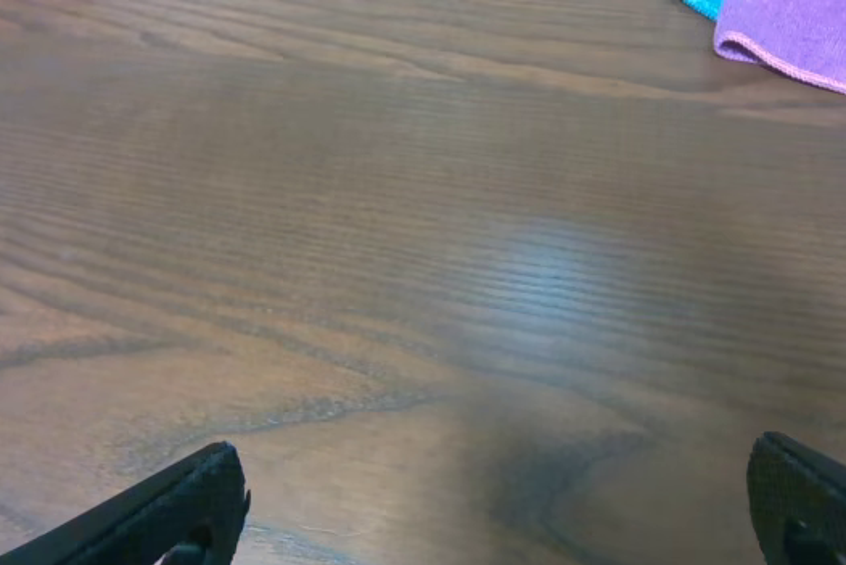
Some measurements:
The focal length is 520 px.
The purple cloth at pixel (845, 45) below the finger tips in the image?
No.
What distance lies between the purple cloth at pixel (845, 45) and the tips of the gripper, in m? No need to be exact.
Close to 0.32 metres.
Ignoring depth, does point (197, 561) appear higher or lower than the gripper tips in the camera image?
In the camera image, point (197, 561) appears lower than the gripper tips.
